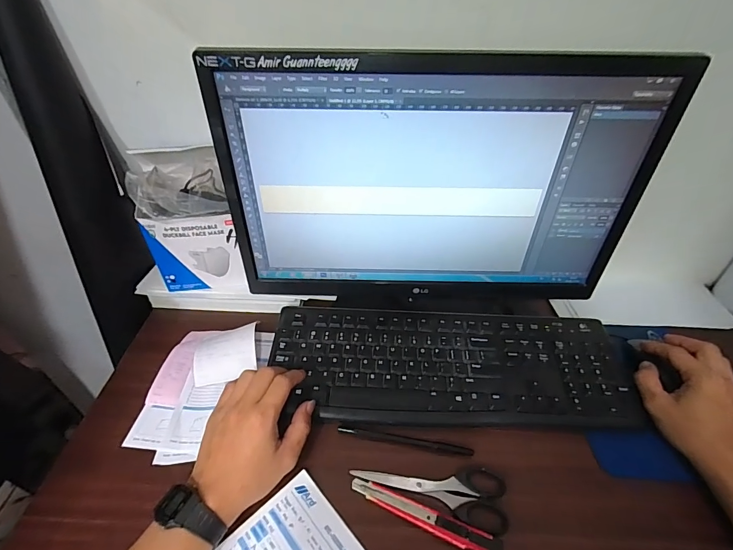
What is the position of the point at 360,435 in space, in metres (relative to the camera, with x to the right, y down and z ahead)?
(-0.006, 0.180, 0.410)

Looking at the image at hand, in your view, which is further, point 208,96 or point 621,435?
point 621,435

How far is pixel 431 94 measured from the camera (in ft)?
1.069

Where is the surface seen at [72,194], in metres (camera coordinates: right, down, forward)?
(-0.364, -0.100, 0.452)

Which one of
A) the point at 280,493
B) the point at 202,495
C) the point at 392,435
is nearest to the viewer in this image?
the point at 202,495

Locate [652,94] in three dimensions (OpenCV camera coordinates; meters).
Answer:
(0.252, -0.160, 0.323)

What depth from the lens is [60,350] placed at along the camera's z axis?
2.197ft

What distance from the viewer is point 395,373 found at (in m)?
0.446

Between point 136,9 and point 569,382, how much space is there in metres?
0.641

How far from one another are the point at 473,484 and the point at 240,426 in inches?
9.43

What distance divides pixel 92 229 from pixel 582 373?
652mm

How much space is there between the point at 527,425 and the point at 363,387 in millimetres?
190

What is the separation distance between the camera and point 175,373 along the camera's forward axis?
455 mm

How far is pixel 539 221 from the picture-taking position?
403 millimetres

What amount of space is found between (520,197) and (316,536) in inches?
15.65

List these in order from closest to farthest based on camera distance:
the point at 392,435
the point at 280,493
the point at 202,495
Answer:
the point at 202,495 < the point at 280,493 < the point at 392,435

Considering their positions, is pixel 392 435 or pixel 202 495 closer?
pixel 202 495

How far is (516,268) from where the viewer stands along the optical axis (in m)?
0.449

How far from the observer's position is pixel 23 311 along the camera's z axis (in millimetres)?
670

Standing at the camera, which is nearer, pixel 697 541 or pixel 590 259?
pixel 697 541

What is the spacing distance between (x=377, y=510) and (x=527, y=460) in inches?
6.67

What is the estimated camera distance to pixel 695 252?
603mm

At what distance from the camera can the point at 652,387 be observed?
41.7 cm
